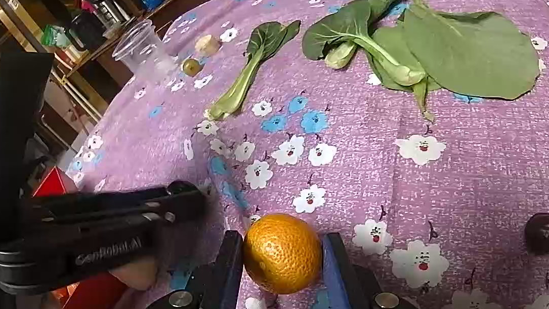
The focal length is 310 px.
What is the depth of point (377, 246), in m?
0.140
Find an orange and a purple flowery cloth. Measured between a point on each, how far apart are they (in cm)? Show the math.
Orange: at (282, 249), depth ≈ 11.3 cm
Purple flowery cloth: at (333, 149), depth ≈ 18.9 cm
Difference in the image plane ≈ 5.1 cm
Depth difference = 18.9 − 11.3 = 7.6 cm
Total distance = √(difference in the image plane² + depth difference²) = √(5.1² + 7.6²) = 9.2 cm
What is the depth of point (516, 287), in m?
0.095
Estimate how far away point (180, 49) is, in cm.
46.9
